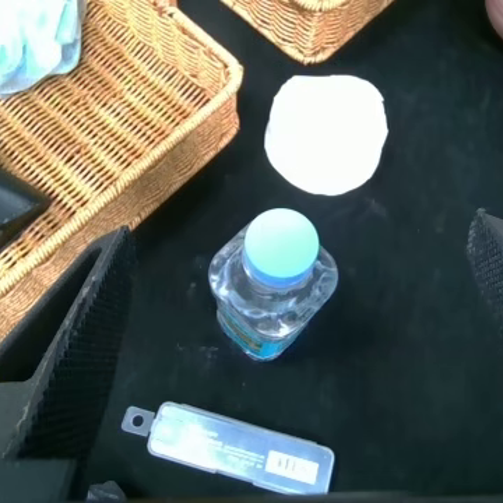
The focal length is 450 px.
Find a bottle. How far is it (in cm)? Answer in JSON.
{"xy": [271, 270], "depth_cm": 18.6}
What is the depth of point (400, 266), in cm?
36.3
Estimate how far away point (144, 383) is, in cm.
32.3
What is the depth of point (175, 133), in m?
0.311
